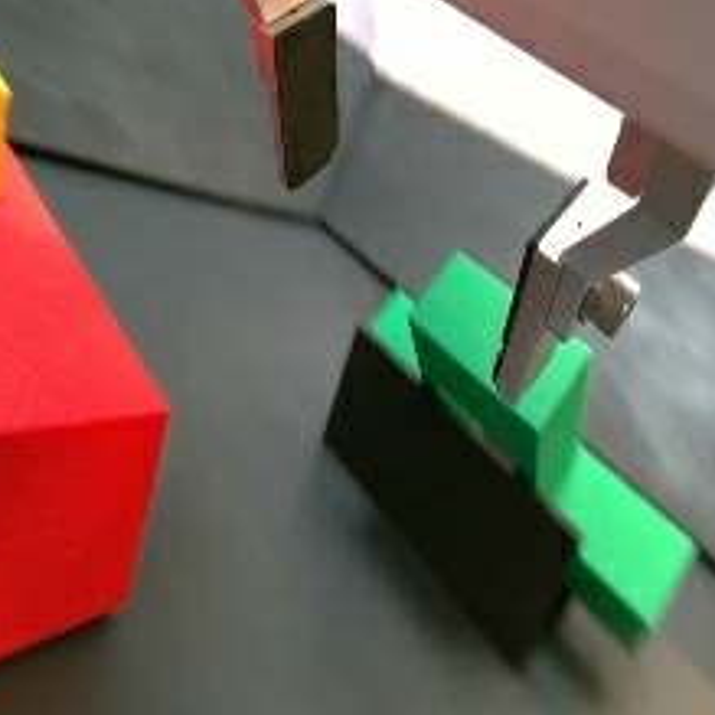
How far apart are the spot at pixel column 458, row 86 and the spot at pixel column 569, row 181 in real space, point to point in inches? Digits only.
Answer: 8.9
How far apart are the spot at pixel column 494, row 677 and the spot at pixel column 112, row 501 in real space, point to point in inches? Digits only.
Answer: 5.6
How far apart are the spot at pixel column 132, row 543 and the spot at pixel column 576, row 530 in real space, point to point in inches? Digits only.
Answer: 5.7
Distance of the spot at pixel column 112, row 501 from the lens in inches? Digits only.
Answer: 4.9
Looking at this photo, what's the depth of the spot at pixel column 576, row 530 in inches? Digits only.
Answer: 7.1
